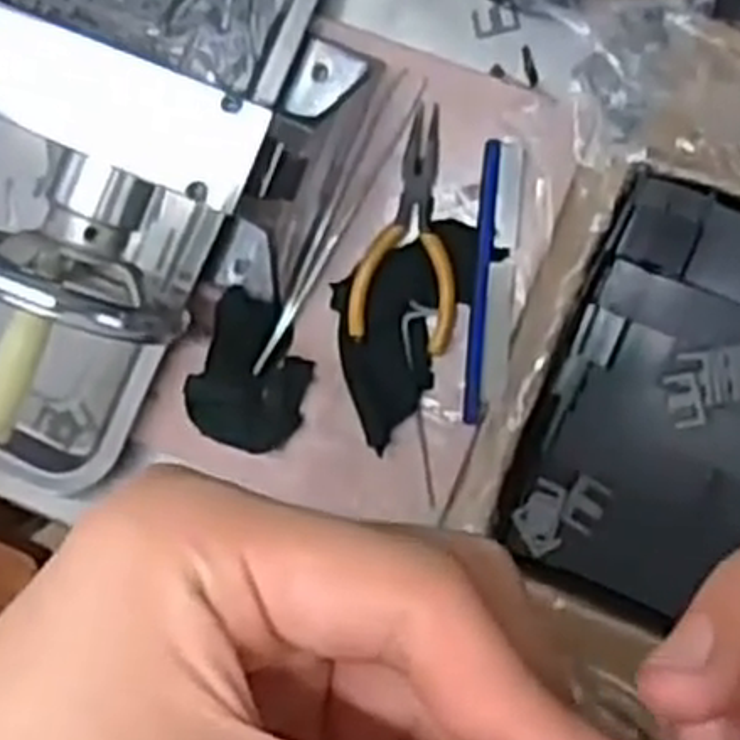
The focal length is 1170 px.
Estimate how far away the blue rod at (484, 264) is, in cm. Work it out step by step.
Edge pixels: (491, 139), (472, 423)
True size parallel to the image plane ≈ 14.5 cm
Apparent size = √((491 - 472)² + (423 - 139)²) = 285 px
Distance from the camera = focal length × true size / apparent size = 1170 × 14.5 / 285 = 59.5 cm
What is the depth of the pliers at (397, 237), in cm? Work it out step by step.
Edge pixels: (421, 101), (433, 358)
True size parallel to the image plane ≈ 13.1 cm
Apparent size = √((433 - 421)² + (358 - 101)²) = 257 px
Distance from the camera = focal length × true size / apparent size = 1170 × 13.1 / 257 = 59.6 cm
